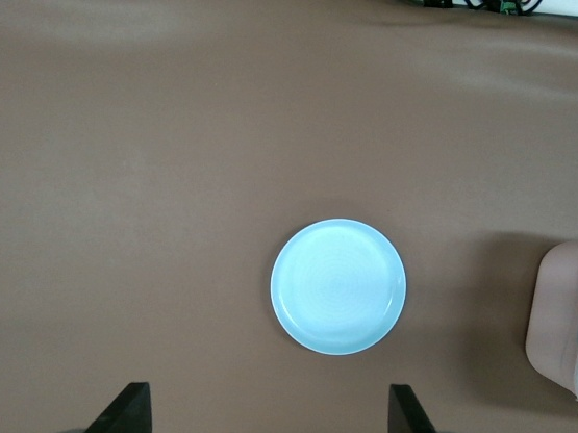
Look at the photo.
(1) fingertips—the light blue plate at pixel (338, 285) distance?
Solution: 40.7 centimetres
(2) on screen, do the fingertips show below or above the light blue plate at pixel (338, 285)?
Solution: below
